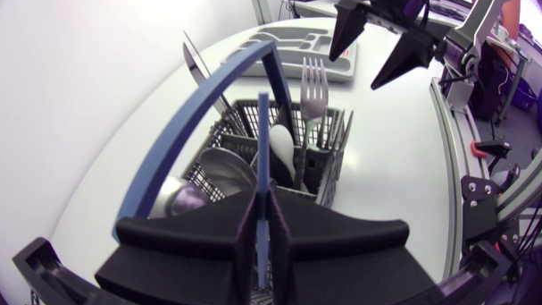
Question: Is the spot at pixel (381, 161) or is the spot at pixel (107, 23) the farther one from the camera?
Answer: I'd go with the spot at pixel (107, 23).

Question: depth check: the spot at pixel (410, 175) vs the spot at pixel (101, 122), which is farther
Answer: The spot at pixel (101, 122) sits farther back.

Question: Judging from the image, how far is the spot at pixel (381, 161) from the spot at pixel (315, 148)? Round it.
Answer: The distance is about 7 inches.

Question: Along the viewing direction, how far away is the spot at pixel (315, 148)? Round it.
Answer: I'd say 8 inches.

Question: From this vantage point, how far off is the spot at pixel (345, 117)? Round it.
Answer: Roughly 15 inches from the viewpoint.

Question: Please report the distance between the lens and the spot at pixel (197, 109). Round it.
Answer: 4 inches.

